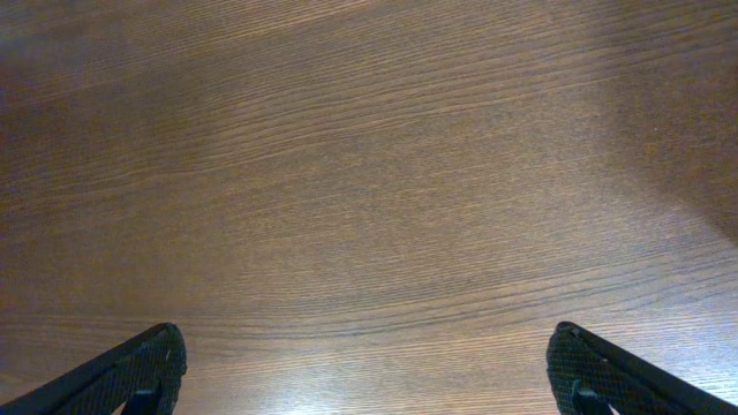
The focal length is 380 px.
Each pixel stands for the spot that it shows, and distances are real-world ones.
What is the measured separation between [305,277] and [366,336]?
0.071 metres

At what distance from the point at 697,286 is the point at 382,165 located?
244 mm

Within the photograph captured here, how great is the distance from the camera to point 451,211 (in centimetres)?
29.7

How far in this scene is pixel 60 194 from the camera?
37.5 cm

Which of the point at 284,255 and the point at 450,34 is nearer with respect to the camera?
the point at 450,34

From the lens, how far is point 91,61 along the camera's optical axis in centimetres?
36.5

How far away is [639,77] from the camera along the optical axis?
0.880 ft

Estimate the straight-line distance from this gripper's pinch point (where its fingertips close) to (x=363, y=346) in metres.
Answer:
0.232

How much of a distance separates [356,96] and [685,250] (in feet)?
0.887

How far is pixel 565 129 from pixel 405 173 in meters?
0.124

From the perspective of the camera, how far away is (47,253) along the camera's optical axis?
0.379 metres

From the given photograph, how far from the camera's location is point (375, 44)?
1.008ft

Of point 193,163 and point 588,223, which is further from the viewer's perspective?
point 193,163

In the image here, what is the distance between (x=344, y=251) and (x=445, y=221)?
0.087m

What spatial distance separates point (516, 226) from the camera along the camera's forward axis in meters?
0.287

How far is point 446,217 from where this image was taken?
29.8cm

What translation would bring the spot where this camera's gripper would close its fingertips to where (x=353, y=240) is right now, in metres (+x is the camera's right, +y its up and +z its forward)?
(-0.012, 0.007, 0.218)

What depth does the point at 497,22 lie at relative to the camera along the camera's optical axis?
0.288 metres

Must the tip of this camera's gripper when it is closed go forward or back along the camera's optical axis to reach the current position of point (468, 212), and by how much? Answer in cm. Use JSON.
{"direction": "forward", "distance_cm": 19.9}

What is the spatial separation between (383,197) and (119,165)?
26.1 centimetres

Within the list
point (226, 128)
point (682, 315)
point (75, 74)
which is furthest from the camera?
point (75, 74)

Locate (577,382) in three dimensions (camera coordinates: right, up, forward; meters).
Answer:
(0.046, -0.039, 0.083)

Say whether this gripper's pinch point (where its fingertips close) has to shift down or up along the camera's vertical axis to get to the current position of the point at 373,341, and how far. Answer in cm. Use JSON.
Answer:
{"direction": "down", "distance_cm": 7.7}

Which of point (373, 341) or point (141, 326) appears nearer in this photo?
point (373, 341)

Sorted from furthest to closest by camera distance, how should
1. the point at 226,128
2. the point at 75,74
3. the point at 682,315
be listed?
the point at 75,74
the point at 226,128
the point at 682,315

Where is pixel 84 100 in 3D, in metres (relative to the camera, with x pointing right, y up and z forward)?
(-0.282, 0.107, 0.367)

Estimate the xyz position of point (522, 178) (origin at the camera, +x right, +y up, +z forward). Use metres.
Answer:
(0.117, 0.023, 0.285)
